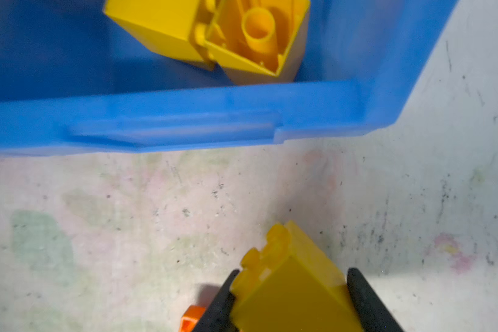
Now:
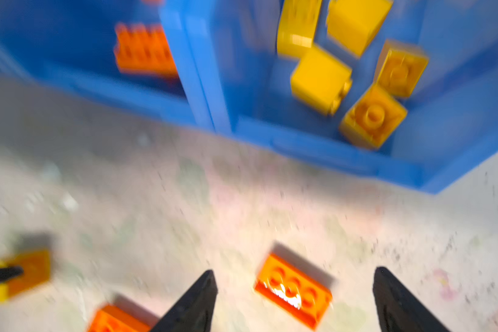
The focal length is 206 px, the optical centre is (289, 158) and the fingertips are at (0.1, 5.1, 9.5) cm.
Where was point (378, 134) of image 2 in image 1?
[275, 56]
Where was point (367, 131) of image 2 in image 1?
[251, 57]
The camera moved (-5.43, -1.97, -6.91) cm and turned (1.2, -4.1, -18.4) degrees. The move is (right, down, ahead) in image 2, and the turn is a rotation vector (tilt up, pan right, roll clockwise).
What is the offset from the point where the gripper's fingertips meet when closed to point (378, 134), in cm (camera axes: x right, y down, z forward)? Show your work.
In image 1: (275, 56)
Lens distortion: small
With the camera's turn undone = (275, 56) rotated by (-1.2, 4.1, 18.4) degrees = (322, 64)
Parallax in y = 64 - 134 = -70 px
Pixels from centre = 64 - 158 = -94 px
Depth = (focal length · move down - pixels from centre · move ahead) / parallax = (206 · (-1.97) - (-94) · (-6.91)) / (-70) = (-405.82 - 649.54) / (-70) = -1055.36 / (-70) = 15.1 cm
Right of the camera = (x - centre x) · depth / focal length = (378 - 289) · 15.1 / 206 = 6.5 cm
Down from the camera = (y - centre y) · depth / focal length = (134 - 158) · 15.1 / 206 = -1.8 cm
Offset = (right, down, depth) - fingertips = (6.5, -1.8, 15.1) - (0.1, 5.1, 9.5) = (6.4, -6.9, 5.6) cm
Would the fingertips close on that exact spot? no
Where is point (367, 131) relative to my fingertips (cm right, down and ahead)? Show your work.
In image 1: (251, 57)
Lens distortion: small
With the camera's turn undone = (251, 57) rotated by (-1.2, 4.1, 18.4) degrees = (299, 58)
Parallax in y = 58 - 131 = -73 px
Pixels from centre = 58 - 158 = -100 px
Depth = (focal length · move down - pixels from centre · move ahead) / parallax = (206 · (-1.97) - (-100) · (-6.91)) / (-73) = (-405.82 - 691) / (-73) = -1096.82 / (-73) = 15.0 cm
Right of the camera = (x - centre x) · depth / focal length = (367 - 289) · 15.0 / 206 = 5.7 cm
Down from the camera = (y - centre y) · depth / focal length = (131 - 158) · 15.0 / 206 = -2.0 cm
Offset = (right, down, depth) - fingertips = (5.7, -2.0, 15.0) - (0.1, 5.1, 9.5) = (5.6, -7.1, 5.5) cm
Would the fingertips close on that exact spot? no
